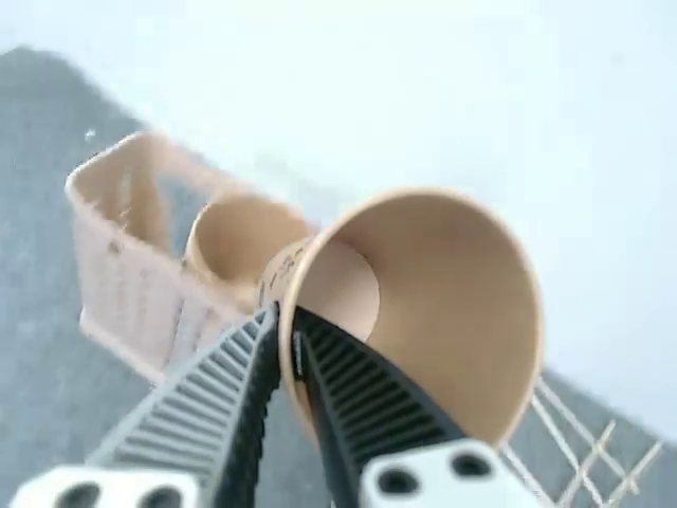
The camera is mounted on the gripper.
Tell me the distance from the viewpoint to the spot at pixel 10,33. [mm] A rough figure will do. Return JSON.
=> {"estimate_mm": 519}
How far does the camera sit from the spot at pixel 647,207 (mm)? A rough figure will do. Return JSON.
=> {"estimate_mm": 385}
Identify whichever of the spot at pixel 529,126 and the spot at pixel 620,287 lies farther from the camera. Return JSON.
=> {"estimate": "spot at pixel 620,287"}
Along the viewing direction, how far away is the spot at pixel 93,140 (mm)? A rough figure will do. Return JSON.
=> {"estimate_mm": 512}
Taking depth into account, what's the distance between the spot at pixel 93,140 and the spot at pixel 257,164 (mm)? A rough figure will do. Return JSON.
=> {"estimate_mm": 178}
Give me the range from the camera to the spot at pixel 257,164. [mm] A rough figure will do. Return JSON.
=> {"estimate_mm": 506}
